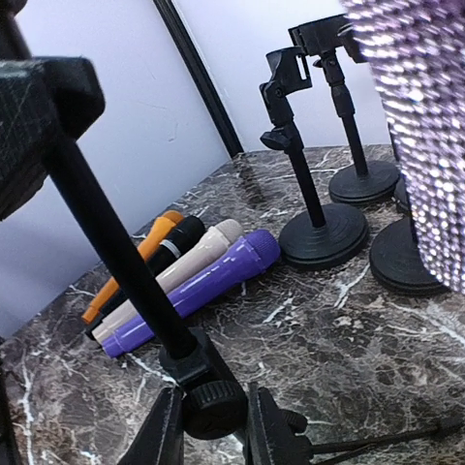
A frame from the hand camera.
forward distance from the fingertips along the approach axis to the stand at <325, 234>:
25.9 cm
Vertical fingertip aim correction toward the rhinestone mic (wrist cam):
up
TCP lateral offset to the rhinestone mic:
right 3.0 cm
